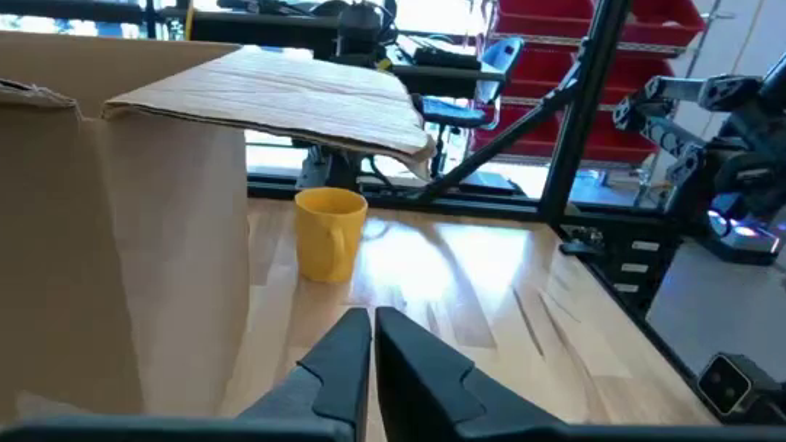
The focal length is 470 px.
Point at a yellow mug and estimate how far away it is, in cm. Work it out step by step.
Pixel: (320, 252)
Opposite edges: (331, 188), (331, 281)
Apparent size = 281 - 188 = 93 px
Physical size ≈ 11.4 cm
Depth = focal length × physical size / apparent size = 470 × 11.4 / 93 = 57.6 cm
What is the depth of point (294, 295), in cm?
53.5
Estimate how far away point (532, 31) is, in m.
2.854
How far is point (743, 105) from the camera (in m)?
0.647
